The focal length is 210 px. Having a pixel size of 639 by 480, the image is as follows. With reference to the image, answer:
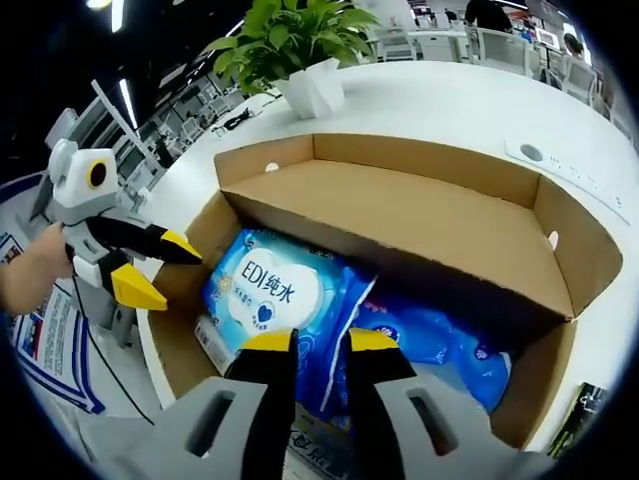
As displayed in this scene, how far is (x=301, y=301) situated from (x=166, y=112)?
21.394 feet

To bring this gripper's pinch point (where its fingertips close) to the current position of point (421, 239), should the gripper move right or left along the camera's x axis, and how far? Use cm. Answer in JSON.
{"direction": "right", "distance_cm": 3.7}

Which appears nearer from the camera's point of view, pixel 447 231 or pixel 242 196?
pixel 447 231

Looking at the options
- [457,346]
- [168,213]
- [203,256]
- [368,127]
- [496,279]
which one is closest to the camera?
[496,279]

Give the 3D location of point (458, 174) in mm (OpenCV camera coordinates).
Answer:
(140, -63, 174)

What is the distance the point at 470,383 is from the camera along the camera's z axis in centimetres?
6.9

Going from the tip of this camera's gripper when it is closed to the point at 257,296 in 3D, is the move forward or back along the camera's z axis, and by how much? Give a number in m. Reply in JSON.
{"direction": "forward", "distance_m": 0.040}

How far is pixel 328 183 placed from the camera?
0.599 ft

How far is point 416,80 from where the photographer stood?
0.407 metres

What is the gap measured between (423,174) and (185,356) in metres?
0.297

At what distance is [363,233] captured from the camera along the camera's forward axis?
0.336 ft

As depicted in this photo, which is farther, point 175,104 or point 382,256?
point 175,104

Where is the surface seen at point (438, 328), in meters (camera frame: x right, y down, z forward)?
(0.063, 0.049, 0.092)

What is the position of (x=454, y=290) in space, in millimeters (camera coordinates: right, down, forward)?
(63, 26, 82)

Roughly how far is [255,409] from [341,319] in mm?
80

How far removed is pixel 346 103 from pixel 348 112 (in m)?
0.068

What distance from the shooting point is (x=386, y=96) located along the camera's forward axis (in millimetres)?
391

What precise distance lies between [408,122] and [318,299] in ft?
1.059

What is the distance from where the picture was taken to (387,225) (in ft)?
0.354

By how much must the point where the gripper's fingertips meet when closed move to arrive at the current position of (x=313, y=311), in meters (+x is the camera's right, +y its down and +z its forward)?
(-0.016, -0.005, 0.008)

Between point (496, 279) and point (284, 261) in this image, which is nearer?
point (496, 279)

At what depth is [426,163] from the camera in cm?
19.4

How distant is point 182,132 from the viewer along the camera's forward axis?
399.6 centimetres

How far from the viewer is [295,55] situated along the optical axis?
0.977 feet

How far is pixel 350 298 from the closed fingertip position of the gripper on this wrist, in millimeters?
21

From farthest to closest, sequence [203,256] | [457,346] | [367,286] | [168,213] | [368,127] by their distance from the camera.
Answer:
[168,213] > [368,127] > [203,256] > [367,286] > [457,346]

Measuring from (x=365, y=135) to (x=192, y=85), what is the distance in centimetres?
654.2
